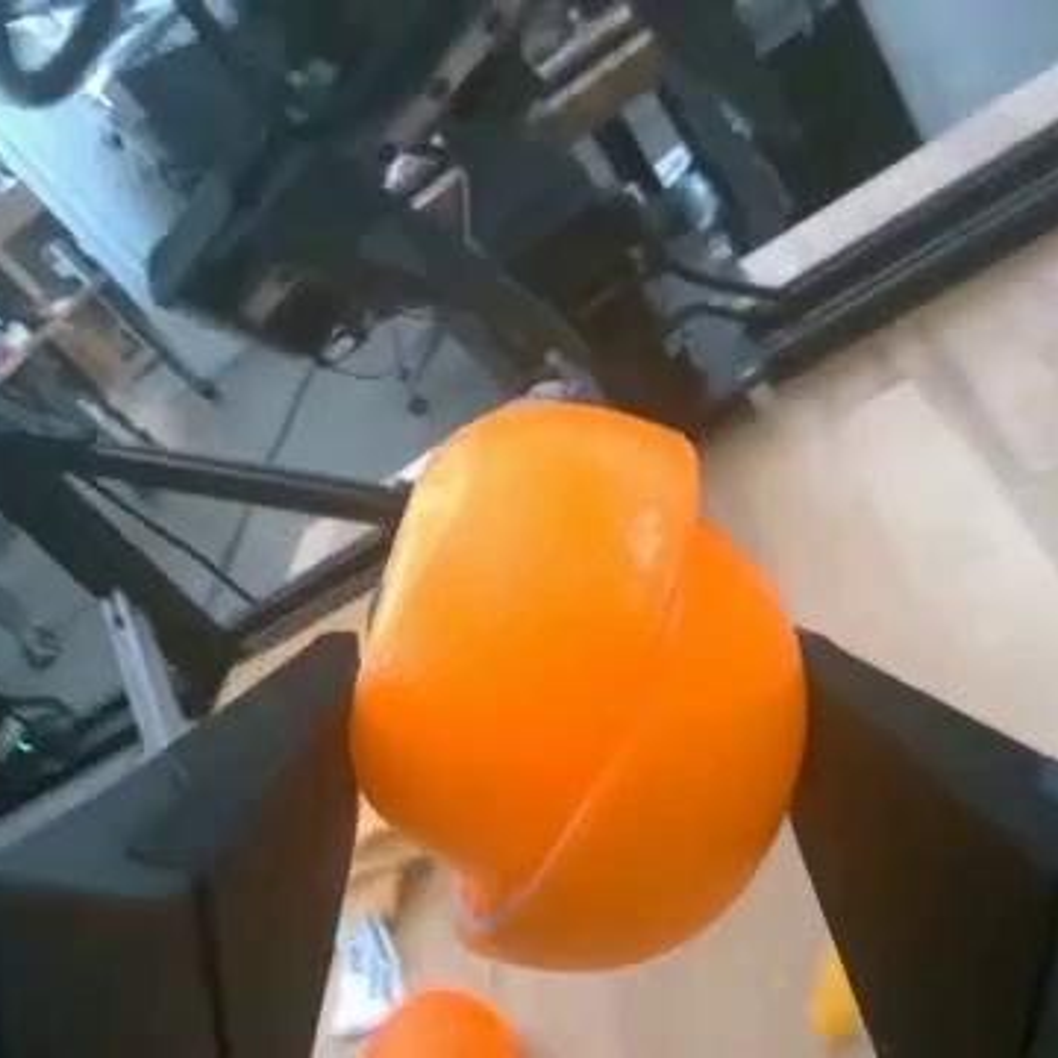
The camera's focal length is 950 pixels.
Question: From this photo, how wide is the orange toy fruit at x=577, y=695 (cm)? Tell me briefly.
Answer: My estimate is 4 cm.

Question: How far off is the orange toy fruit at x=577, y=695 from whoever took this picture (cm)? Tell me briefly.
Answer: Looks like 8 cm.

